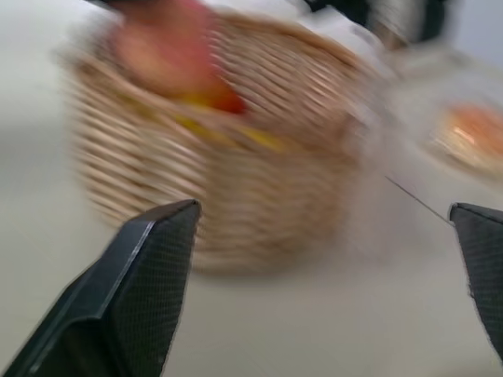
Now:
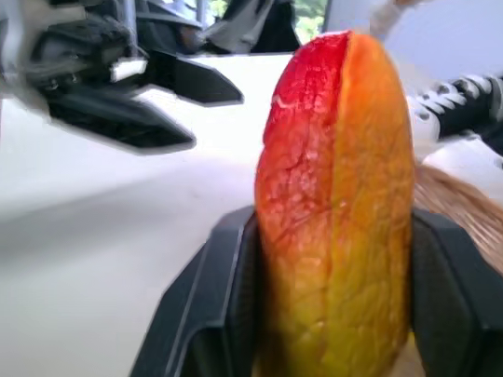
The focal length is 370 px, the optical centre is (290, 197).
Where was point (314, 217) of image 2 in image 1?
moved
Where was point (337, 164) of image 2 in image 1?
moved
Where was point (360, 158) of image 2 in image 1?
moved
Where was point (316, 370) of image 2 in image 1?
moved
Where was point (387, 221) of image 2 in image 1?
moved
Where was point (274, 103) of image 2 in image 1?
moved
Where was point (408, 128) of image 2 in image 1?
moved
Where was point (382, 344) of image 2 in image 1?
moved
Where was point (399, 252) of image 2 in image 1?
moved
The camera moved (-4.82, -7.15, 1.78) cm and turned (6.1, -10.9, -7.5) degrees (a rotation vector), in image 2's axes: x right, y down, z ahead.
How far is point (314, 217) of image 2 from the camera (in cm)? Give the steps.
Same point in image 1: it moved, so can't triangulate
Estimated depth ≈ 7.0 cm
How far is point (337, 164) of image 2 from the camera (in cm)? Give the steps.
Same point in image 1: it moved, so can't triangulate
Estimated depth ≈ 7.2 cm
